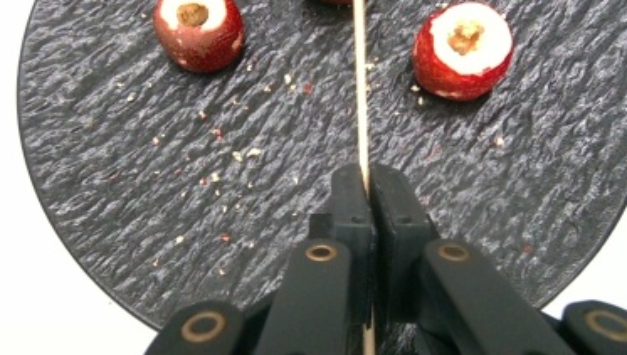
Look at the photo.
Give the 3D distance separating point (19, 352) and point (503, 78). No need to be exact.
19 cm
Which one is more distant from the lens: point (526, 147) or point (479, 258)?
point (526, 147)
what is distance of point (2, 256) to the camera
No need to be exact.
13 cm
